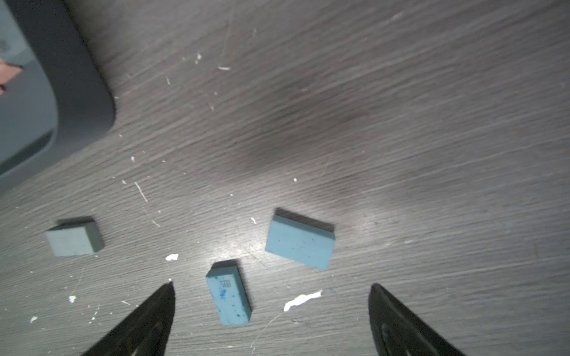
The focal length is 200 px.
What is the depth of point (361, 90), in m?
0.12
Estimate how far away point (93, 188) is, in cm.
17.0
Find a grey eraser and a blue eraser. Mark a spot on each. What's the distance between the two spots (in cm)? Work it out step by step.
Grey eraser: pixel (74, 240), depth ≈ 17.7 cm
Blue eraser: pixel (301, 242), depth ≈ 13.7 cm
Gap across the image ≈ 19.7 cm
Depth gap = 17.7 − 13.7 = 4.0 cm
Distance = √(gap across the image² + depth gap²) = √(19.7² + 4.0²) = 20.1 cm
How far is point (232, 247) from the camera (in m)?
0.16
